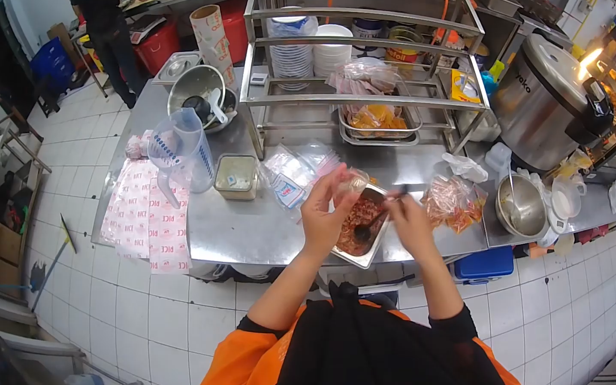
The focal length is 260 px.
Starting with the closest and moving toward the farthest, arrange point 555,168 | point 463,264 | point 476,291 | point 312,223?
point 312,223, point 555,168, point 463,264, point 476,291

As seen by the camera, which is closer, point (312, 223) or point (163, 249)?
point (312, 223)

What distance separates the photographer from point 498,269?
87.0 centimetres

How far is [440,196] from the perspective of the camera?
2.014 ft

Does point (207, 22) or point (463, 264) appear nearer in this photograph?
point (207, 22)

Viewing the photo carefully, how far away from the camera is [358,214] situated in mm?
603

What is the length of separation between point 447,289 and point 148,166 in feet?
2.763

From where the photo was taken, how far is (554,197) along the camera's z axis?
57.9 cm

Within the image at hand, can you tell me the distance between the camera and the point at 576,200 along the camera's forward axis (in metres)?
0.565

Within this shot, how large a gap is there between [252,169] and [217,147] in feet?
0.767

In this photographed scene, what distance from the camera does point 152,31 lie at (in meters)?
1.630

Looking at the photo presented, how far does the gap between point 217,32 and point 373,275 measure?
3.824ft

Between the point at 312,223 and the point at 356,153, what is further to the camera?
the point at 356,153

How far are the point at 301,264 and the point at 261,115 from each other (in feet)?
1.539

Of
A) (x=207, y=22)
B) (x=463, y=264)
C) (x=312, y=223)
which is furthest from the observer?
(x=463, y=264)

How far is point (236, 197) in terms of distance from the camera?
25.79 inches

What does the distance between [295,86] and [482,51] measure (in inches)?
80.31

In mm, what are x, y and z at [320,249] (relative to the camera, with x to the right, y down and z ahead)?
(18, 86, 389)

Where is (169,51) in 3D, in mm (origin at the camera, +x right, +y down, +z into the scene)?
(-1199, -1115, 1735)

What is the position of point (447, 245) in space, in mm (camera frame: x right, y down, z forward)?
(375, 153, 639)

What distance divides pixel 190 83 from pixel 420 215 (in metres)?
0.699

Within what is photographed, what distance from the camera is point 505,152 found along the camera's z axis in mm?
637

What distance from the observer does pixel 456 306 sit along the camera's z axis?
1.237 ft
